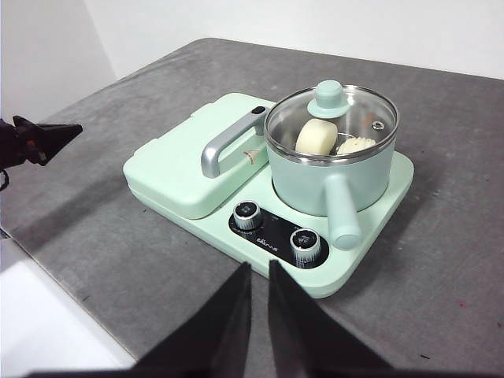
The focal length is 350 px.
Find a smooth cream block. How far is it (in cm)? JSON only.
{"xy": [315, 137], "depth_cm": 44.1}
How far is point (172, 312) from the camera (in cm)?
42.7
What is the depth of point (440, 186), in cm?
51.4
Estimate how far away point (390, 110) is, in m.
0.411
